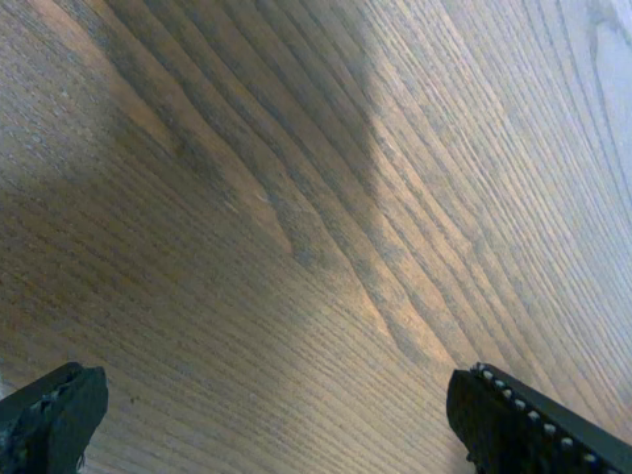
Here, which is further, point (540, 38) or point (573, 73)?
point (573, 73)

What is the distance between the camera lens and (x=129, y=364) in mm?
139

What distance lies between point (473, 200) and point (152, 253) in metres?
0.17

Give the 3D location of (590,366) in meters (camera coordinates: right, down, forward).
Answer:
(0.203, 0.096, 0.332)

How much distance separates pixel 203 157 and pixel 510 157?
18.2cm

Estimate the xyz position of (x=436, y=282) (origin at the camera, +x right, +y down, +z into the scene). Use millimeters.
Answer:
(61, 23, 225)

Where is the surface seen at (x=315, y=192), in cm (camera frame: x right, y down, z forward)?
(-0.1, -1.8, 17.7)

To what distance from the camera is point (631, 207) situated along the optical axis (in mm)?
346

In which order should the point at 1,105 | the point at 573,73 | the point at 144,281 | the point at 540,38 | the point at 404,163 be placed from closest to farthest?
1. the point at 1,105
2. the point at 144,281
3. the point at 404,163
4. the point at 540,38
5. the point at 573,73

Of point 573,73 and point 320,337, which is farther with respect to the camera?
point 573,73

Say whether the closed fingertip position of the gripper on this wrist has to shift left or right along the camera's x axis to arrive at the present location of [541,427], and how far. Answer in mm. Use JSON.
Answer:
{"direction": "right", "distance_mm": 46}

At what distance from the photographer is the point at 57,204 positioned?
0.403 feet

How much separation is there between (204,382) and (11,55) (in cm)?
12.2

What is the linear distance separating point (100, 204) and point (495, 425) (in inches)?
4.80

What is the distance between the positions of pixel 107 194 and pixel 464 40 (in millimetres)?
187

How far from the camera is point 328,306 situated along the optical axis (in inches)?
7.31

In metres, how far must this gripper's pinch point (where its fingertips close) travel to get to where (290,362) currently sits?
0.08

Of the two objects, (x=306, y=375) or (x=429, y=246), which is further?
(x=429, y=246)

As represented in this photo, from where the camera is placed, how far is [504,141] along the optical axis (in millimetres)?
248

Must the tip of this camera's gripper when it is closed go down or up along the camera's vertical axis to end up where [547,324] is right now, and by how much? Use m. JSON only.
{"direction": "down", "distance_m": 0.024}

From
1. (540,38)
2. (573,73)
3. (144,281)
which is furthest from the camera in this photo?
(573,73)

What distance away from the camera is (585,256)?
0.31 metres

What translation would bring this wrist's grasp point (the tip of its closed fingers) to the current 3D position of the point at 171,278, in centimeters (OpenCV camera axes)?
(-4.2, -1.9, 5.1)

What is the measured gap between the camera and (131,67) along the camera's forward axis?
0.433 feet

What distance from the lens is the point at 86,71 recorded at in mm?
125

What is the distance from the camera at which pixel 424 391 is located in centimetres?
22.8

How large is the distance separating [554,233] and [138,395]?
26.4 cm
